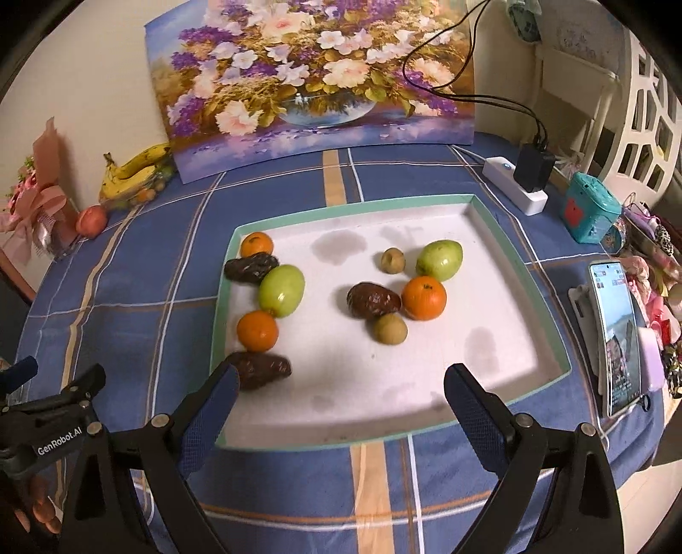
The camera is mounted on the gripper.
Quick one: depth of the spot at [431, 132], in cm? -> 39.6
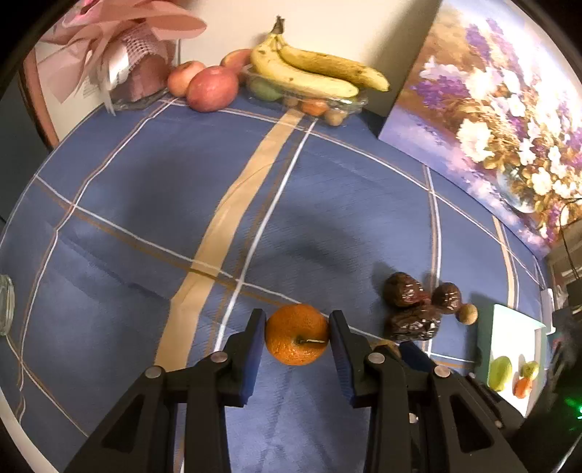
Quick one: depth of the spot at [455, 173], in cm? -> 29.4
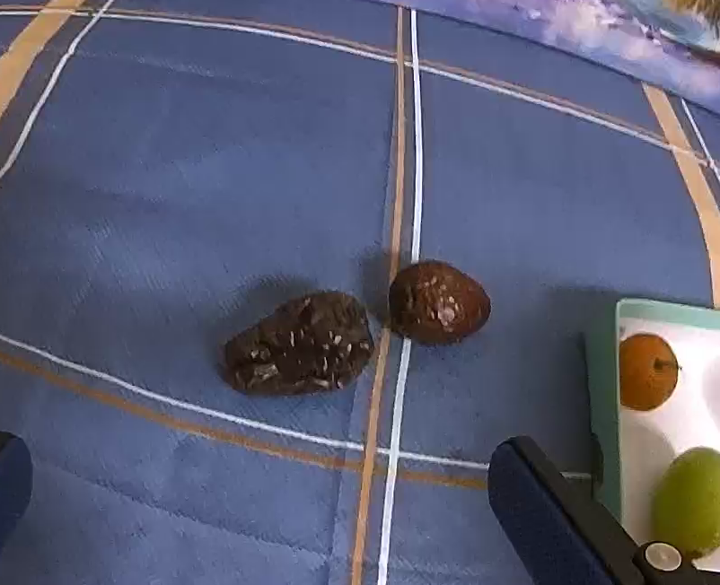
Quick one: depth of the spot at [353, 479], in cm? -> 19.9
